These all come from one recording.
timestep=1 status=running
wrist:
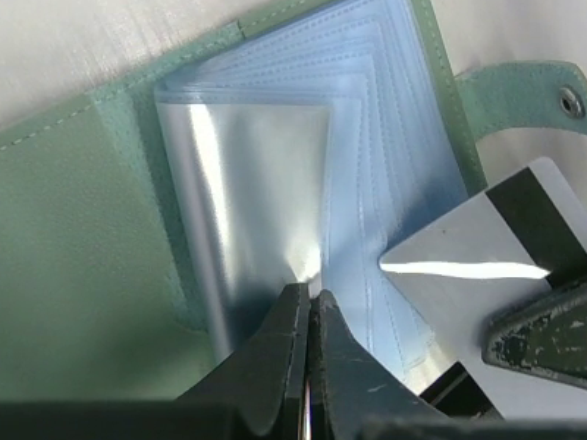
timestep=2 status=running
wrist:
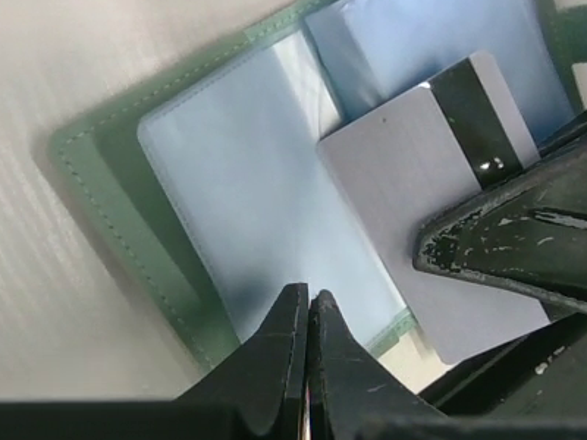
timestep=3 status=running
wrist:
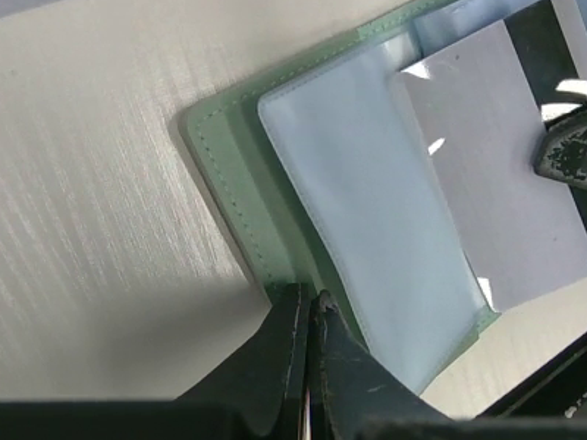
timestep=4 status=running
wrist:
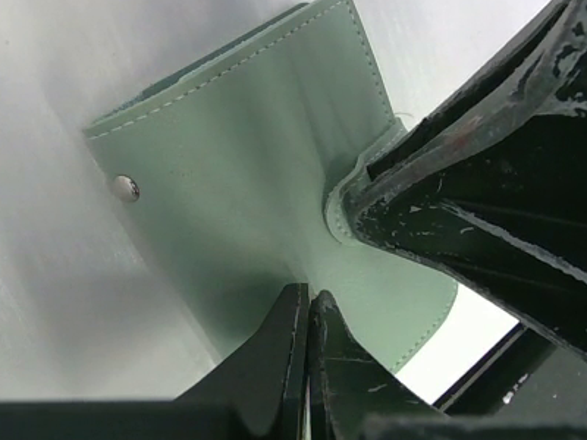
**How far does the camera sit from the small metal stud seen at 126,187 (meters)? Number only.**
0.133

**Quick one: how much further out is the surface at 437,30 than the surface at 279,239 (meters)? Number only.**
0.042

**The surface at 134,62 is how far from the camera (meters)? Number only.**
0.136

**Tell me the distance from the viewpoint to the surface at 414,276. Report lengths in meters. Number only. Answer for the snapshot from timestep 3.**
0.161

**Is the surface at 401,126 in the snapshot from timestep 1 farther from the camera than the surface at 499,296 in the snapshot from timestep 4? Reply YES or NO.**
YES

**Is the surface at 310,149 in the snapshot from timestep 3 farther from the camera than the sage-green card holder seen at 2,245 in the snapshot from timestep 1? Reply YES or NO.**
YES

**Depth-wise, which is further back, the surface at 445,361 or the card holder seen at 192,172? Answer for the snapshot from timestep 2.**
surface at 445,361

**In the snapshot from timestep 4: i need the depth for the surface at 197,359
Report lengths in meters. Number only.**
0.149

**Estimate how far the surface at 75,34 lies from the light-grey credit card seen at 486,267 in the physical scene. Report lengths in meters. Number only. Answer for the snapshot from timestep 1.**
0.121

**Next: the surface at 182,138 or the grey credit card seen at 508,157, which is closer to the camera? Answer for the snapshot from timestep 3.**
surface at 182,138

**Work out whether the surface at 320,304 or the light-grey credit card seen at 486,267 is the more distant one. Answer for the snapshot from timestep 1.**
light-grey credit card seen at 486,267

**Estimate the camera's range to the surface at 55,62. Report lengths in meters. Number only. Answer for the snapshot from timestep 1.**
0.127

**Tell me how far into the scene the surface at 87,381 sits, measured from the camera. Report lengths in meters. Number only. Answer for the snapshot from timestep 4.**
0.134

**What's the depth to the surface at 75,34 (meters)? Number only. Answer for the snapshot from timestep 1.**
0.128

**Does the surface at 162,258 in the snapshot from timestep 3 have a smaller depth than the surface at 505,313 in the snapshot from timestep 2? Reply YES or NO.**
YES

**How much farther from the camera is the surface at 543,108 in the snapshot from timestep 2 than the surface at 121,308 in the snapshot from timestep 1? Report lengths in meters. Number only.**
0.057

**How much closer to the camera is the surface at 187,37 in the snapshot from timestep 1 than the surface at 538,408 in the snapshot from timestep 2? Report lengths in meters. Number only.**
0.077

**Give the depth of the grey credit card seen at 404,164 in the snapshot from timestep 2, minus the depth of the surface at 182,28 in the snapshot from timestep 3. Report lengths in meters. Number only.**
0.026

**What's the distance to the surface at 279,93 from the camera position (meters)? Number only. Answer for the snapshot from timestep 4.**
0.145

